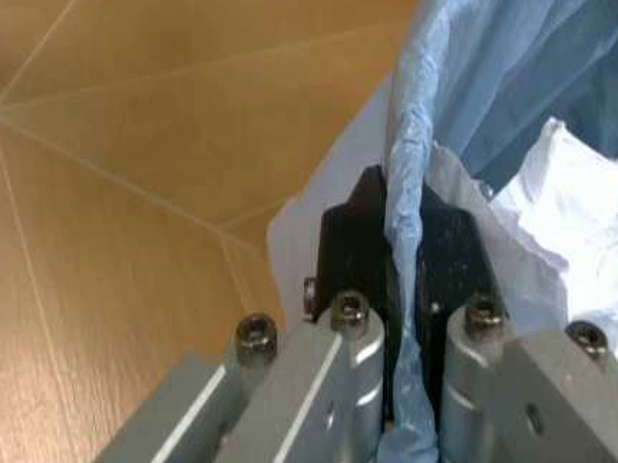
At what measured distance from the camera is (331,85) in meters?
0.520

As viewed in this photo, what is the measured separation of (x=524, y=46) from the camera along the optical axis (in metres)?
0.144

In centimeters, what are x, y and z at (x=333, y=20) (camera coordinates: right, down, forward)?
(3.1, -19.5, 56.0)

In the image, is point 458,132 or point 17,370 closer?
point 458,132

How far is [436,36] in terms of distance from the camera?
9.7 cm

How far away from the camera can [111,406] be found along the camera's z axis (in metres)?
0.345

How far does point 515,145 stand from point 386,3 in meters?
0.470

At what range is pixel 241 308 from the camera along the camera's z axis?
396 mm

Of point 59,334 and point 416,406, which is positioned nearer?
point 416,406

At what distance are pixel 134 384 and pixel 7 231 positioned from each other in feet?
0.425

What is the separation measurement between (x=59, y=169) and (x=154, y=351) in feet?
0.458

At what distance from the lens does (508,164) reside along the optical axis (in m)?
0.189

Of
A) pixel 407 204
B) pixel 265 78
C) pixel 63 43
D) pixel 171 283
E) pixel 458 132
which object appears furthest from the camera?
pixel 265 78

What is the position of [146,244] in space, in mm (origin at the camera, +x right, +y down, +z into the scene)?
(-131, 7, 393)

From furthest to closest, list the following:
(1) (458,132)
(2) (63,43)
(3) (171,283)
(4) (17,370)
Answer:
1. (2) (63,43)
2. (3) (171,283)
3. (4) (17,370)
4. (1) (458,132)

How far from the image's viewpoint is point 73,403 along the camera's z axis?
0.339 m

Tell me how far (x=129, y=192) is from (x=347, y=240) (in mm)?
344

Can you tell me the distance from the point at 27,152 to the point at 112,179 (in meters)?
0.065

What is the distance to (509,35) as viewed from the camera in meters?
0.139

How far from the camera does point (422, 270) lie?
0.311 ft

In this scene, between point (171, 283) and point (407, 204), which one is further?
point (171, 283)

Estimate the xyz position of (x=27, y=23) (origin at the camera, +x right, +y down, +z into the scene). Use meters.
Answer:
(-0.253, -0.142, 0.433)

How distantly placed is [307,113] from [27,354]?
0.292m
